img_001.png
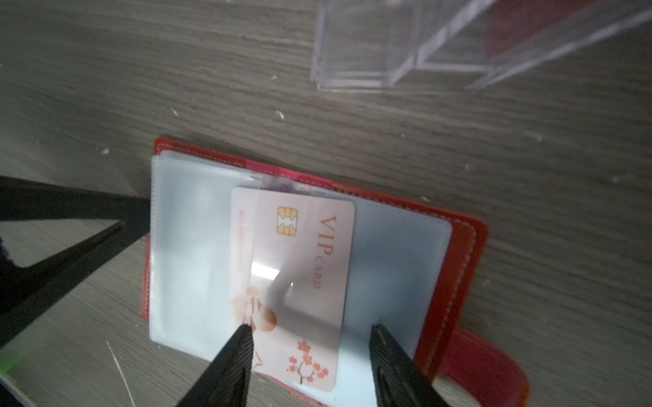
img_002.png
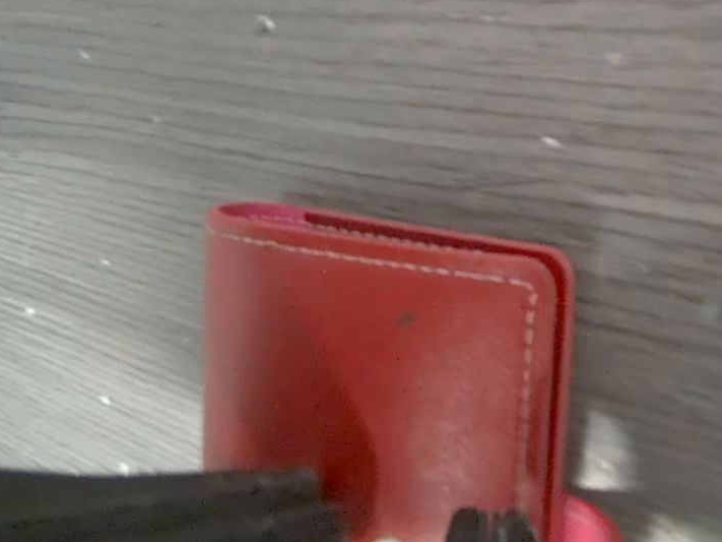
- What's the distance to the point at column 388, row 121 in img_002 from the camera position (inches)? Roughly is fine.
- approximately 5 inches
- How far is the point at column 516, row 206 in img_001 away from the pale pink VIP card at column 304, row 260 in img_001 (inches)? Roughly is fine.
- approximately 3 inches
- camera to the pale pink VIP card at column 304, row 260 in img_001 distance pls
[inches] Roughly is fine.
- approximately 4 inches
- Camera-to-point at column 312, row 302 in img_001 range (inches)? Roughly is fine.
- approximately 4 inches
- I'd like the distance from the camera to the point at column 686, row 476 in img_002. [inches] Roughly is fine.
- approximately 4 inches
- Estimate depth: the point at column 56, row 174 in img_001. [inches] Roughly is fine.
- approximately 6 inches
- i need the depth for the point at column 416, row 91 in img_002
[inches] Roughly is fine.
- approximately 5 inches
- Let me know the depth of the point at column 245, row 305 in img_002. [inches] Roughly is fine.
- approximately 5 inches
